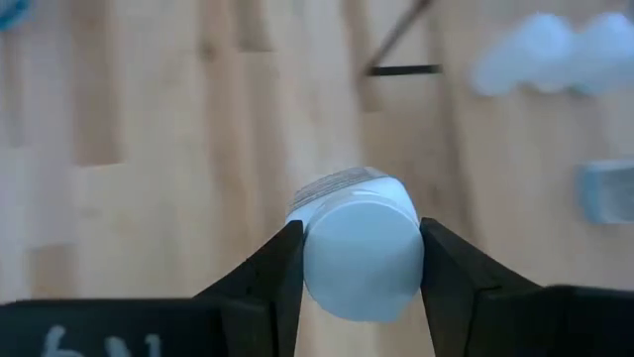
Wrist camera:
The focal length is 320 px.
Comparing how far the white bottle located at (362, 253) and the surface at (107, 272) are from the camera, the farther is the surface at (107, 272).
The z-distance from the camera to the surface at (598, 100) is 10.8 in.
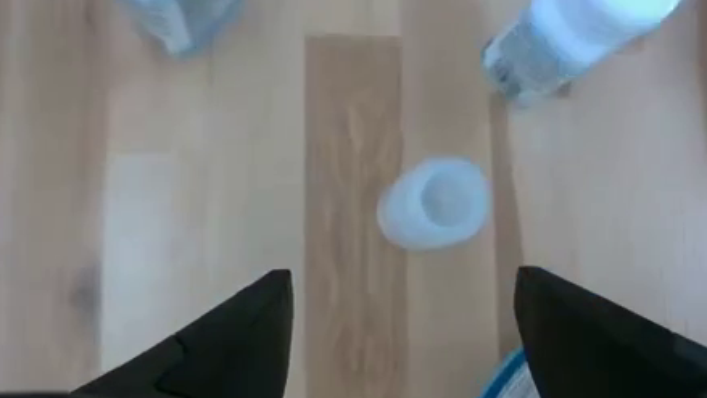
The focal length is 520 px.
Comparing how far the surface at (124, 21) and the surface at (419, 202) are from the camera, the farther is the surface at (124, 21).
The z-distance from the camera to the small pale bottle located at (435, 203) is 7.8 in.
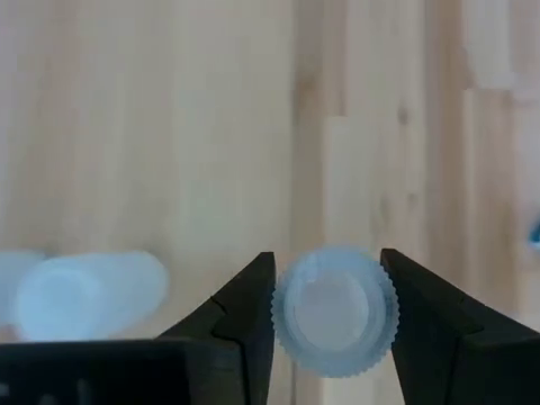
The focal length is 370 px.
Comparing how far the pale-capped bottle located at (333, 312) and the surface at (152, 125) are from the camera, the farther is the surface at (152, 125).
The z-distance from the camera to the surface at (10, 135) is 13.4 in.
